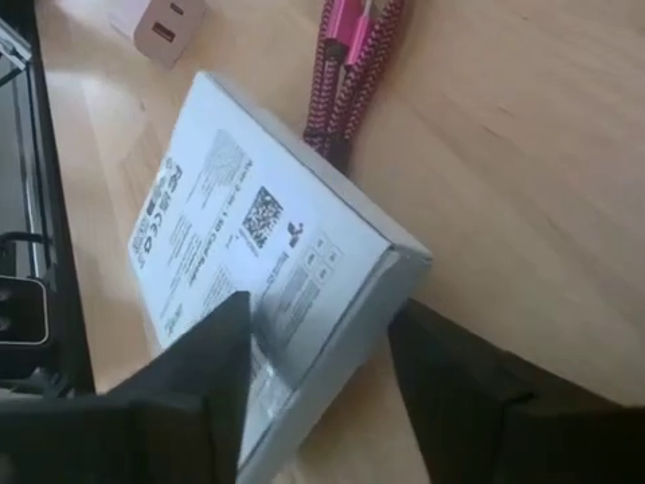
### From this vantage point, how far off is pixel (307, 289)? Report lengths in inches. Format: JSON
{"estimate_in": 3.8}

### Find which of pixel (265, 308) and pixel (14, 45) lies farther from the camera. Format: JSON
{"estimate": "pixel (14, 45)"}

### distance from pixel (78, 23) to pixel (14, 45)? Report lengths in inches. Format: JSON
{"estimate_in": 4.7}

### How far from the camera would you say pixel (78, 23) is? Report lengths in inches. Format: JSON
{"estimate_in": 13.8}

